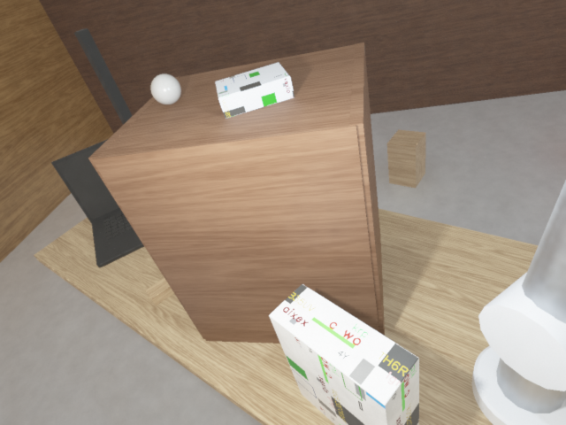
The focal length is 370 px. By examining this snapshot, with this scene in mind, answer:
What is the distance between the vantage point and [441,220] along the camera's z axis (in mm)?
1939

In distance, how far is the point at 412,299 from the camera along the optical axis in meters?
0.68

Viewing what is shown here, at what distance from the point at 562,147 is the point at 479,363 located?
7.272ft

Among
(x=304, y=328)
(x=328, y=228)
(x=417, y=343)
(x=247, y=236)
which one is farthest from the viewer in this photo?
(x=417, y=343)

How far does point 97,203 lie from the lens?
1101mm

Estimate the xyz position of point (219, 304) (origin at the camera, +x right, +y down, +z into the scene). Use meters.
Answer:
(-0.106, 0.153, 0.619)

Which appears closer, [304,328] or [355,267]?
[304,328]

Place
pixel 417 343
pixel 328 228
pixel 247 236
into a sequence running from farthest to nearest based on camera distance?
pixel 417 343
pixel 247 236
pixel 328 228

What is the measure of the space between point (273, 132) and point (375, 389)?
28.2 centimetres

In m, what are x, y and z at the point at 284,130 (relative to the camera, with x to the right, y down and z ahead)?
(0.001, -0.089, 0.400)

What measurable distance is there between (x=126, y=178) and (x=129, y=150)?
0.124 ft

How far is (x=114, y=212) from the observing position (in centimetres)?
113.0

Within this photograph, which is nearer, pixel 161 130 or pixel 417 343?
pixel 161 130

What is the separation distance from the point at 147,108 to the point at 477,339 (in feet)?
2.08

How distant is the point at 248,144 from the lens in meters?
0.41

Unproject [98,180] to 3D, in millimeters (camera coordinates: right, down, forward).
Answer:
(-540, -95, 1081)

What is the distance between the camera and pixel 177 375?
5.191ft

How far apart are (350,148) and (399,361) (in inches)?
8.87

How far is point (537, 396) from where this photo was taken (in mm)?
444

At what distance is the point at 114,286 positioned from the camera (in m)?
0.89

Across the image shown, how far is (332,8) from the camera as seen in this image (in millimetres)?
2599

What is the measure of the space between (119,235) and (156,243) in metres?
0.56
